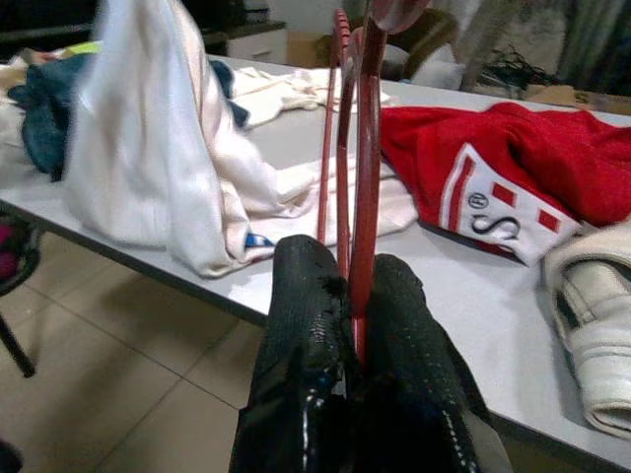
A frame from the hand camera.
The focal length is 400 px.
- Let me know the depth of the surface at (227, 288). I need it in cm. Just the number.
= 30.4
- Let me know the depth of the surface at (276, 231). I need it in cm. Just the number.
= 33.8
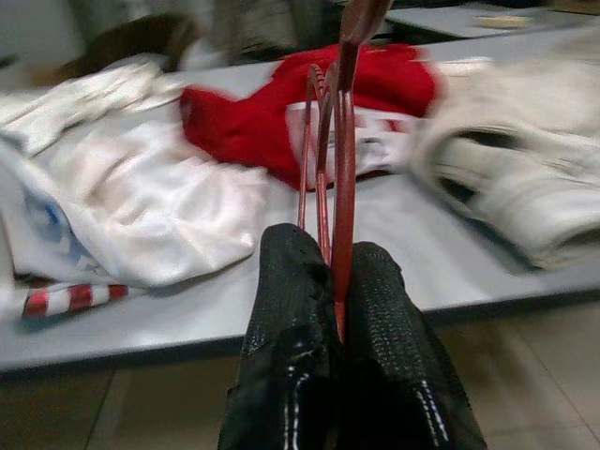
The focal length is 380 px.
- Let me know the depth of the surface at (292, 65). I need it in cm. Just the number.
= 35.5
- Let me know the depth of the surface at (523, 385). I need it in cm. Just the number.
= 86.7
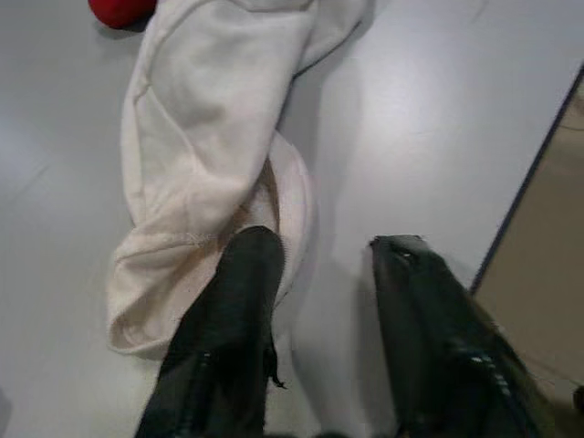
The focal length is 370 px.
- Let me know the depth of the surface at (328, 369). I need it in cm. Just the number.
= 9.8
- Let me know the depth of the surface at (189, 141). I need it in cm. Just the number.
= 12.7
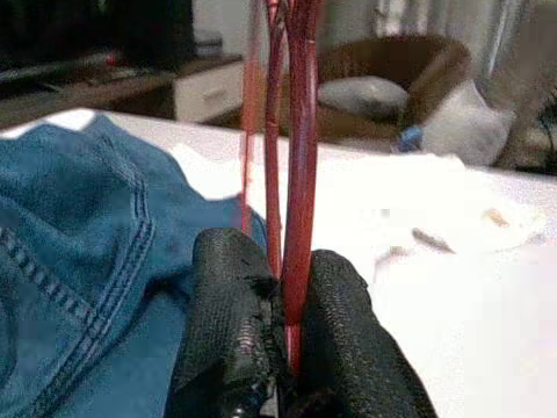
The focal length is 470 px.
- Let me know the depth of the surface at (24, 146). I need it in cm. Just the number.
= 28.4
- Let me know the depth of the surface at (124, 402). I need it in cm. Just the number.
= 23.0
